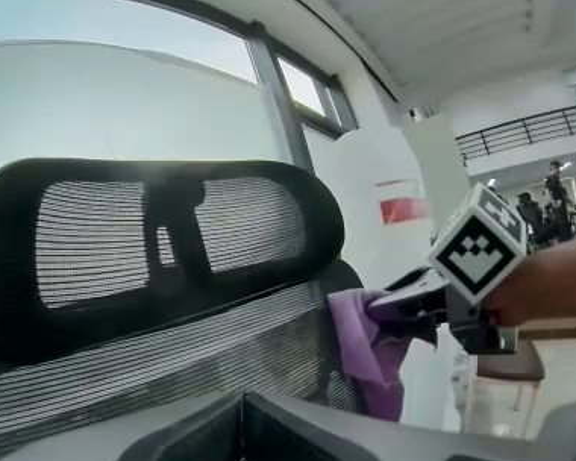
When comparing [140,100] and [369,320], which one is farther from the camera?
[140,100]

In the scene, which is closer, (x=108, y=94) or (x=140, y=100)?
(x=108, y=94)

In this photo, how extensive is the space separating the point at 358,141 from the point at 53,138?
860mm

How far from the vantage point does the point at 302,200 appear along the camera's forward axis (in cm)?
28.8

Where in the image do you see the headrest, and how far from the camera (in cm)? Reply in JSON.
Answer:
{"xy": [152, 244], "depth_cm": 19.1}

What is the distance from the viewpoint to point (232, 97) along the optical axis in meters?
1.06

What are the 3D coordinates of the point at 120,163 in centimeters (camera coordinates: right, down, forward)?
(-16.3, -7.6, 19.3)

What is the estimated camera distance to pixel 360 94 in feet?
6.31

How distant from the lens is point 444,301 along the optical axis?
0.23m

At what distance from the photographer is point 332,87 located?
2.02m

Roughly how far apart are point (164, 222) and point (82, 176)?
8.9cm

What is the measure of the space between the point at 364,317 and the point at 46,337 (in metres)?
0.34

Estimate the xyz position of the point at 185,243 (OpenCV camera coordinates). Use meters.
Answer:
(-0.104, 0.011, 0.220)

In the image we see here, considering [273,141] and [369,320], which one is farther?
[273,141]

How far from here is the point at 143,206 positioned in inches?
7.69

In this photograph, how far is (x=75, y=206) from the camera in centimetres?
13.5

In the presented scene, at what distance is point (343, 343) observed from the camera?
0.986ft

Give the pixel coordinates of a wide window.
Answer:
[100,76]

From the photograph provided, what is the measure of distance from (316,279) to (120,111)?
0.84 metres
